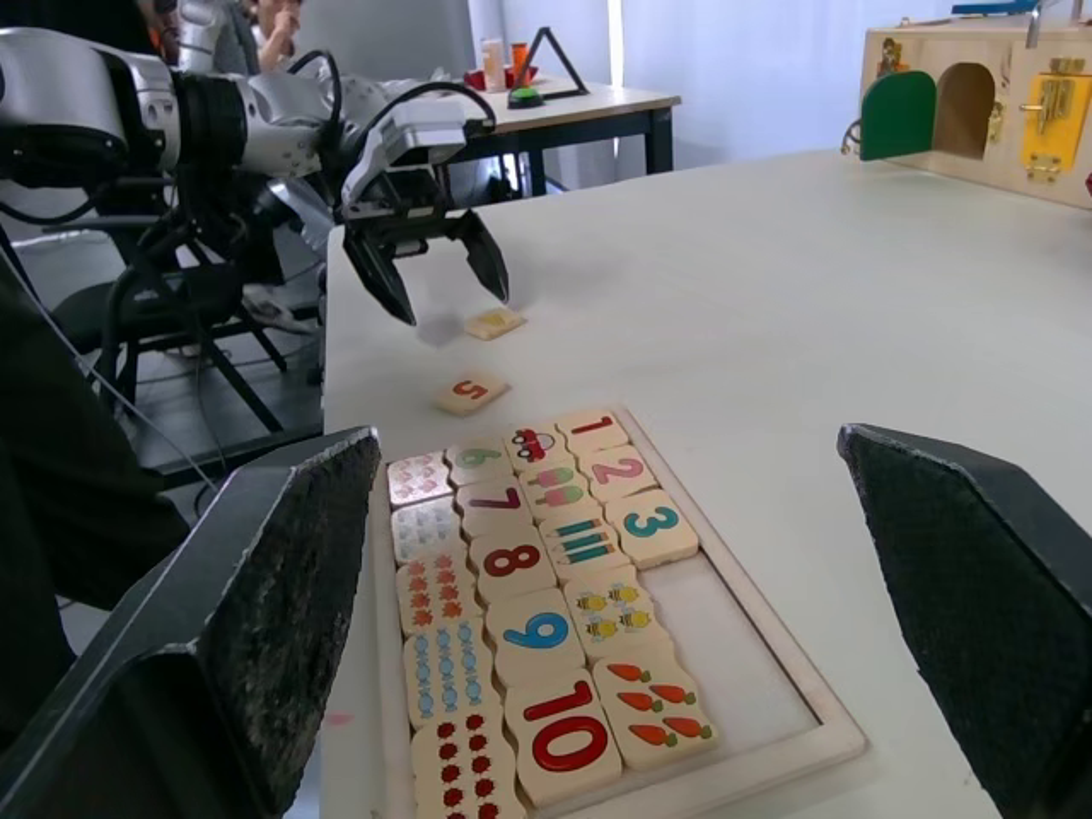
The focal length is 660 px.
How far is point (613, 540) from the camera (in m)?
0.254
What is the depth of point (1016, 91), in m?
0.547
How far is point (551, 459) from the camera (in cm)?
30.5
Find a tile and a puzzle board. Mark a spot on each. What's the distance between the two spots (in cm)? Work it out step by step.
Tile: at (657, 536), depth ≈ 25.1 cm
Puzzle board: at (657, 691), depth ≈ 19.7 cm
Offset in the image plane ≈ 3.7 cm
Depth offset = 25.1 − 19.7 = 5.4 cm
Straight-line distance = √(offset in the image plane² + depth offset²) = √(3.7² + 5.4²) = 6.5 cm
